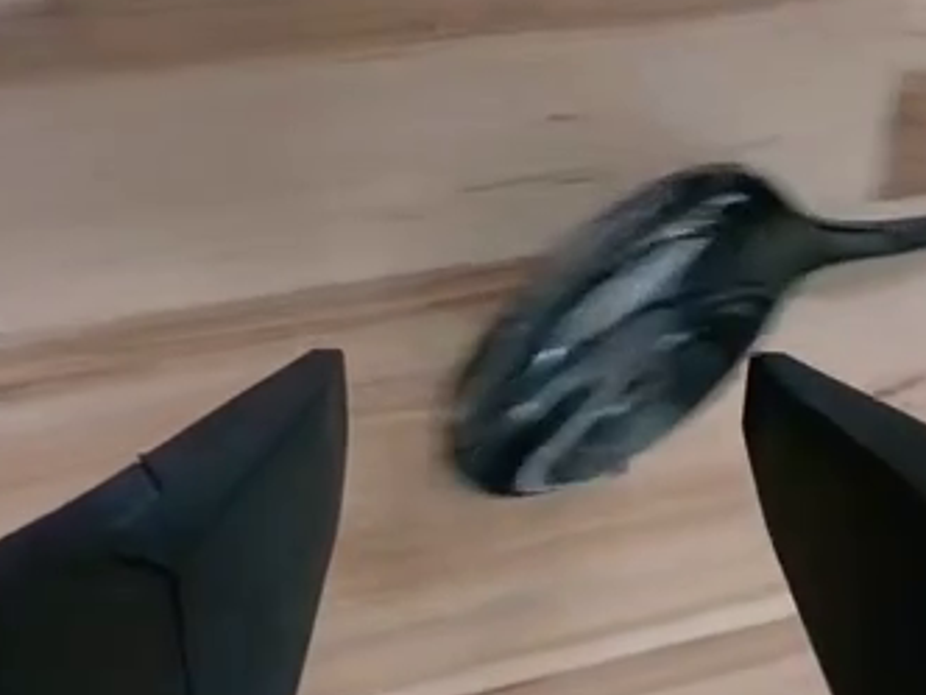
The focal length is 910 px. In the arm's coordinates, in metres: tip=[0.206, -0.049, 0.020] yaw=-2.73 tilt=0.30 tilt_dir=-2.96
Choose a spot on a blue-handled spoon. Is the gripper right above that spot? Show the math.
Blue-handled spoon: at (626, 316)
Spot straight below the gripper: (493, 301)
Offset right in the picture ≈ 0.011 m
Offset up in the picture ≈ 0.006 m
Picture right, in the arm's axes = (cos(yaw), sin(yaw)) = (cos(-2.73), sin(-2.73)) = (-0.916, -0.400)
Picture up, in the arm's axes = (-sin(yaw), cos(yaw)) = (0.400, -0.916)
Move = offset right × picture right + offset up × picture up = 0.011 × (-0.916, -0.400) + 0.006 × (0.400, -0.916) = (-0.008, -0.010) m
Goal = tip + move = (0.206, -0.049) + (-0.008, -0.010) = (0.198, -0.059) m
Distance to move = √((-0.008)² + (-0.010)²) = 0.013 m
Lined up (within 0.02 m)? 0.013 < 0.02, so yes
